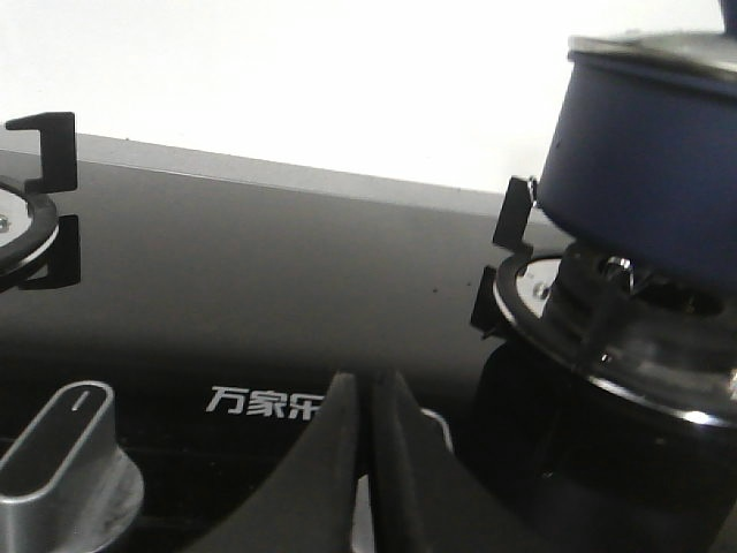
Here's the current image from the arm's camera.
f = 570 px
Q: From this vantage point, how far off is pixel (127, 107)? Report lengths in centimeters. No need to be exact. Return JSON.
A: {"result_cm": 53}
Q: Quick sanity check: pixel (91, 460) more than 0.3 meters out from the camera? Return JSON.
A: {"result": false}
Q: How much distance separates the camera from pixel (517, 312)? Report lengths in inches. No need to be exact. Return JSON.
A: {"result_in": 13}
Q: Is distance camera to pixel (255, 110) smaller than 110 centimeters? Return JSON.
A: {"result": true}
